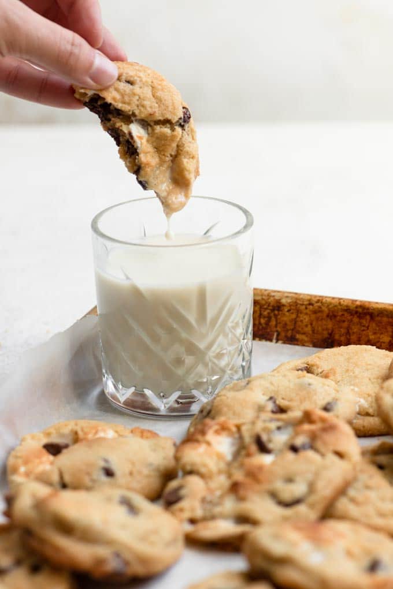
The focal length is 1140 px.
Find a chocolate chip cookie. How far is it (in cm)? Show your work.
Position in the image: (260, 473)
Opposite edges: (162, 499), (357, 444)
Size in pixels = √((357 − 162)² + (499 − 444)²) = 203 px
Real size ≈ 8.5 cm
Distance = focal length × real size / size in pixels = 1140 × 8.5 / 203 = 47.7 cm
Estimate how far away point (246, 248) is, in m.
0.583
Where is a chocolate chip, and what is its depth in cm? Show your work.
Position in the image: (287, 501)
Opposite edges: (270, 496), (303, 500)
Size in pixels = √((303 − 270)² + (500 − 496)²) = 33 px
Real size ≈ 1.3 cm
Distance = focal length × real size / size in pixels = 1140 × 1.3 / 33 = 44.9 cm
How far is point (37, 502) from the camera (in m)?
0.442
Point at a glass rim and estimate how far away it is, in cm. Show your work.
Position in the image: (138, 244)
Opposite edges: (91, 227), (252, 222)
Size in pixels = √((252 − 91)² + (227 − 222)²) = 161 px
Real size ≈ 8.3 cm
Distance = focal length × real size / size in pixels = 1140 × 8.3 / 161 = 58.8 cm
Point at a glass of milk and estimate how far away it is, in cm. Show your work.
Position in the image: (173, 302)
Opposite edges: (165, 415), (193, 196)
Size in pixels = √((193 − 165)² + (415 − 196)²) = 221 px
Real size ≈ 11.3 cm
Distance = focal length × real size / size in pixels = 1140 × 11.3 / 221 = 58.3 cm
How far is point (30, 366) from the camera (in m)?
0.595
